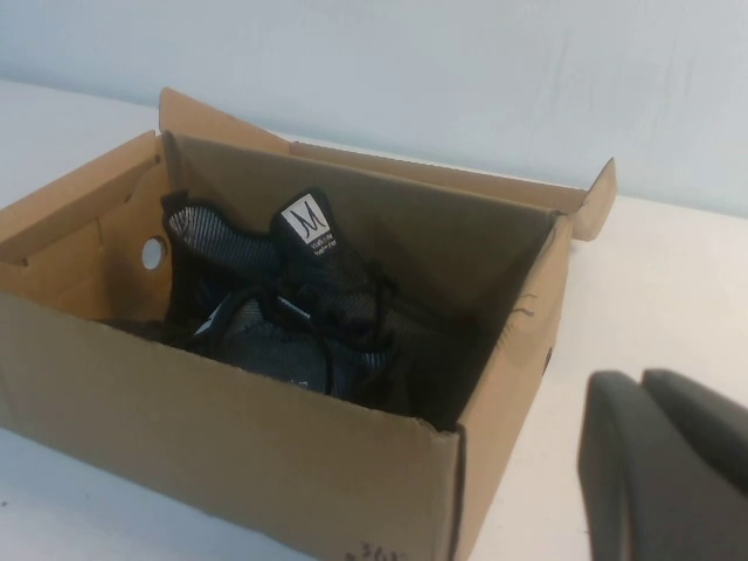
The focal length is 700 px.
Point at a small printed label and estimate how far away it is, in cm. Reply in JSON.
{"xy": [305, 215], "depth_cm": 44.7}
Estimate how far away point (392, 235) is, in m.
0.488
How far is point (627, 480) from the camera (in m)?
0.085
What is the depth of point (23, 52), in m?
1.047
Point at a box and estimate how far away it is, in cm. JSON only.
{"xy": [346, 482], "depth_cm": 32.1}
